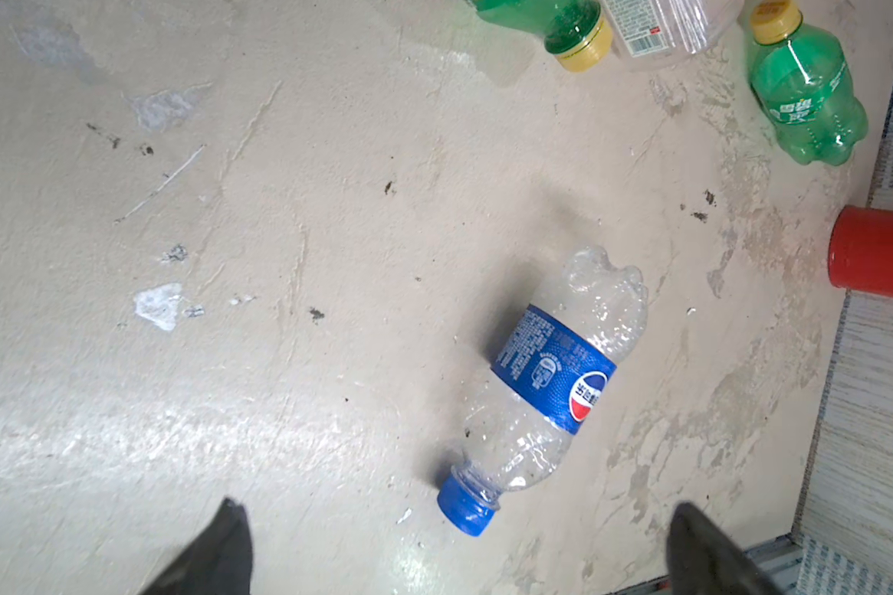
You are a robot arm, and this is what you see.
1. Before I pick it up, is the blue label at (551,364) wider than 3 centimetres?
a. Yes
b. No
a
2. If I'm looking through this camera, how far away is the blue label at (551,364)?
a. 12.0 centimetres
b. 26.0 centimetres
b
